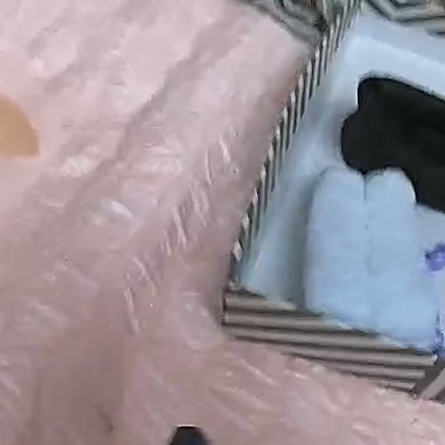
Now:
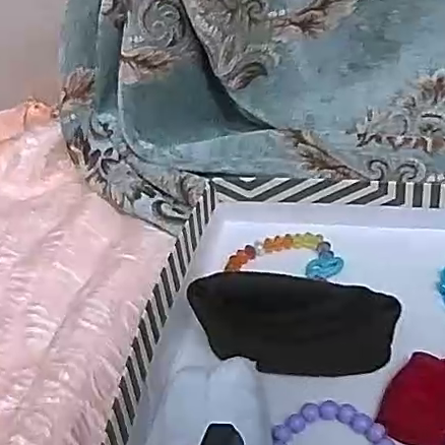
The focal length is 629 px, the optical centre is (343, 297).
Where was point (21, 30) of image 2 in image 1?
out of view
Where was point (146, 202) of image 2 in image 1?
out of view
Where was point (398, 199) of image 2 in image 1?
out of view
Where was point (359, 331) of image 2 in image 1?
out of view
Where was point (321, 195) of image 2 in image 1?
out of view
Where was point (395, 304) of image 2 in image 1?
out of view
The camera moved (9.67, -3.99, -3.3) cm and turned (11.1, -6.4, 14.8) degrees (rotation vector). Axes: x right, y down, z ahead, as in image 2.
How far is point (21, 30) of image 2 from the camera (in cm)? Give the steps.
Match in image 1: out of view, so can't triangulate
Estimated depth ≈ 50.0 cm
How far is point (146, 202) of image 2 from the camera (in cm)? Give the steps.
Match in image 1: out of view, so can't triangulate
Estimated depth ≈ 43.2 cm
